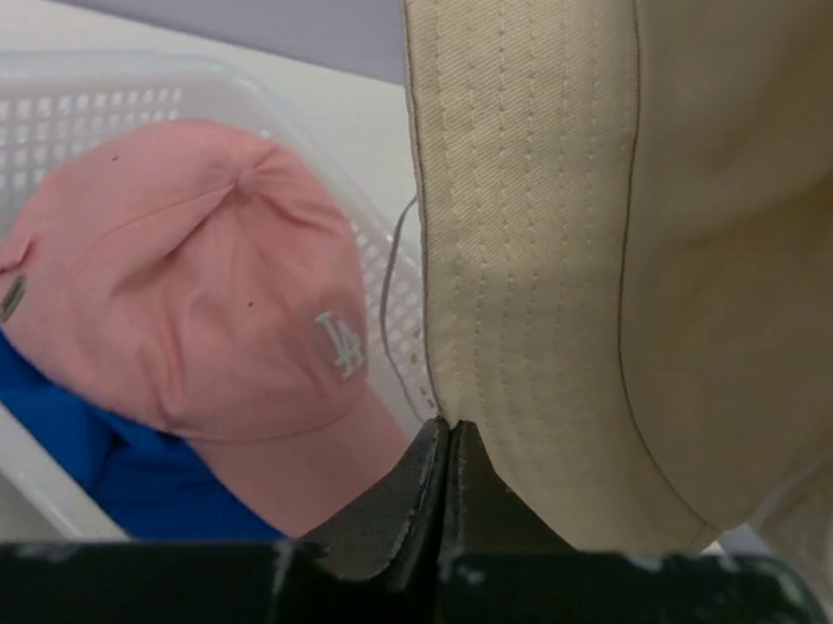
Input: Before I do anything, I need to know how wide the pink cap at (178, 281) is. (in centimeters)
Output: 20.9
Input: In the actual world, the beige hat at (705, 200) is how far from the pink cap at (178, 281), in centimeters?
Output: 24.2
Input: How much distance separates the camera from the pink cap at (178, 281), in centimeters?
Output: 29.9
